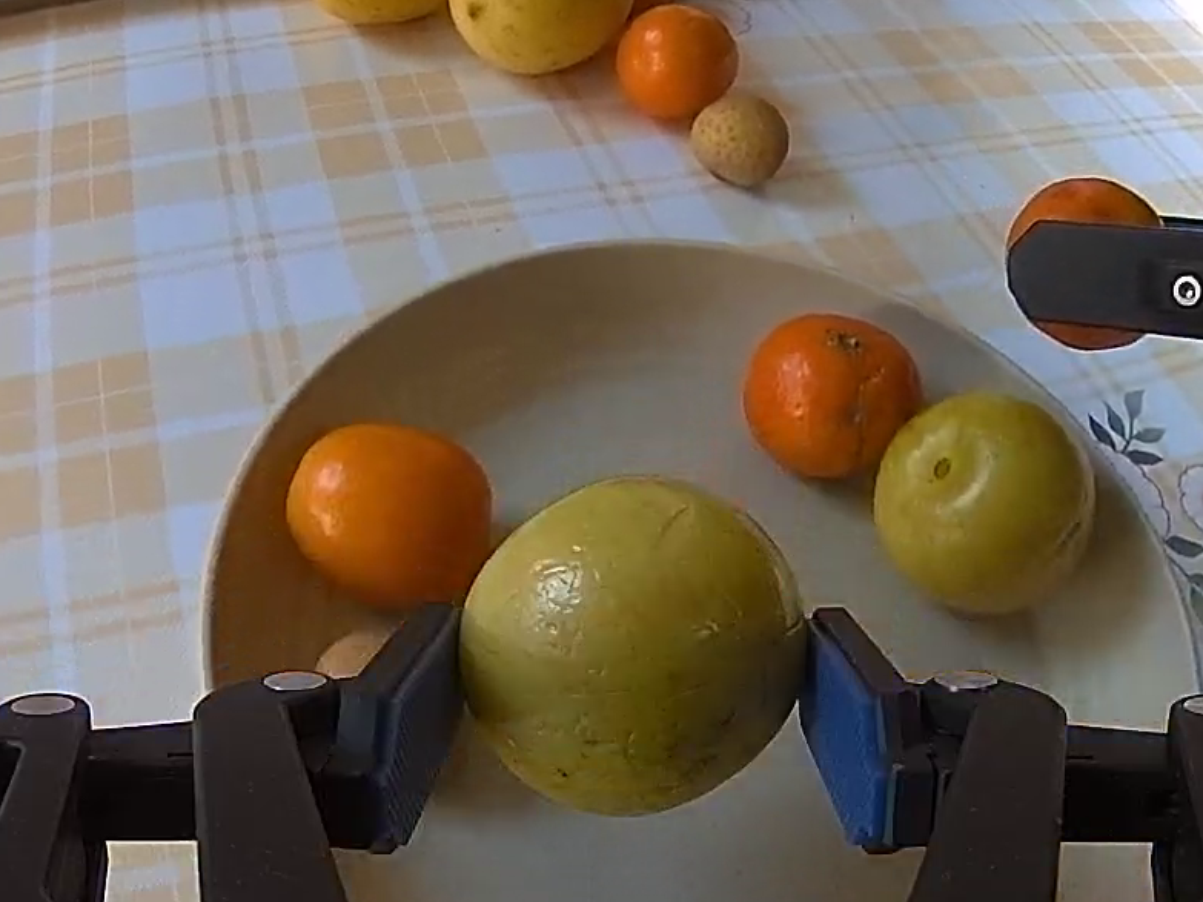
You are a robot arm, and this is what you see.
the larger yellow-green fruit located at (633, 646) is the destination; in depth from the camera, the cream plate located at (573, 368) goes closer
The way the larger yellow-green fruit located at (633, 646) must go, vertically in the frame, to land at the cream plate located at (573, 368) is up.
